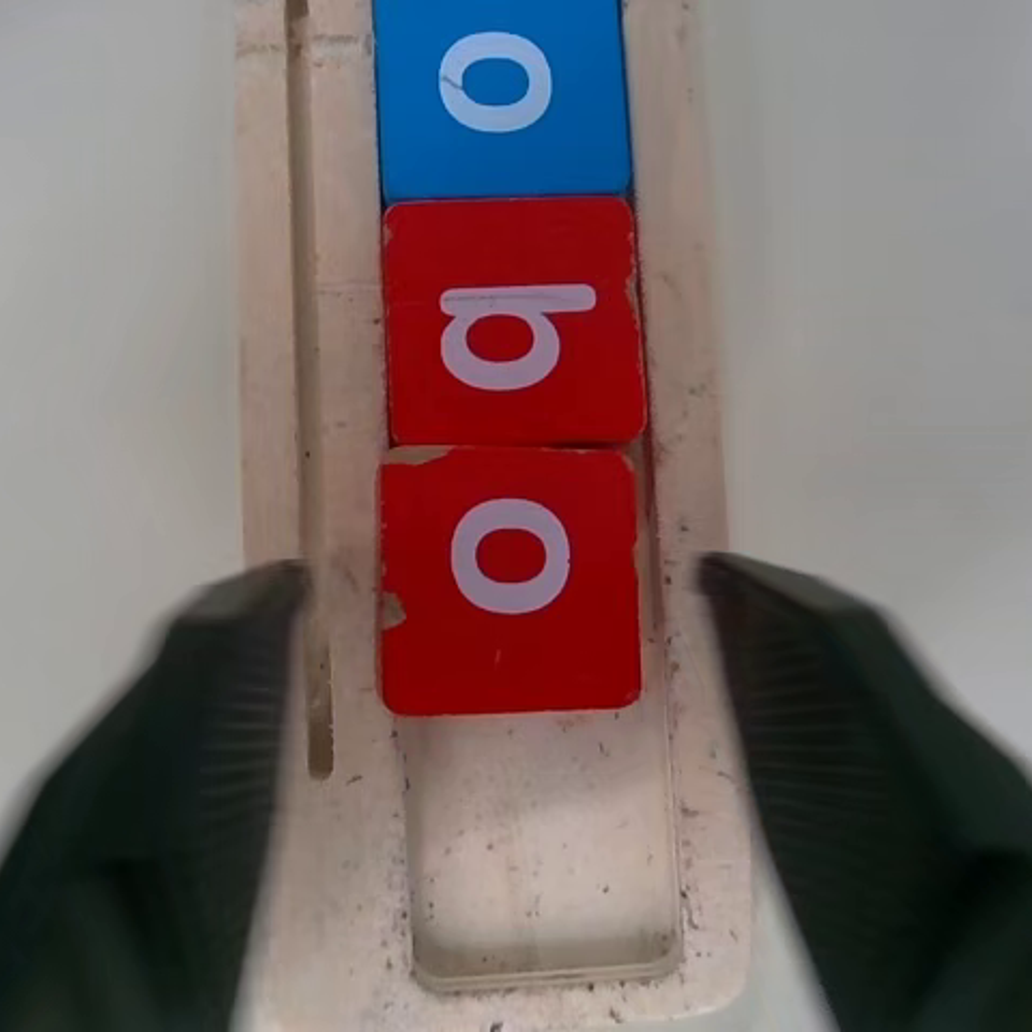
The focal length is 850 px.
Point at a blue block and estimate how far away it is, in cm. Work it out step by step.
Location: (525, 119)
Endpoints: (380, 101), (625, 92)
Size in pixels = √((625 − 380)² + (101 − 92)²) = 245 px
Actual size ≈ 3.1 cm
Depth = focal length × actual size ÷ size in pixels = 850 × 3.1 ÷ 245 = 10.8 cm
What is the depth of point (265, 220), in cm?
10.9
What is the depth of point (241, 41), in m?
0.112
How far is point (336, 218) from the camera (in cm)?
10.9
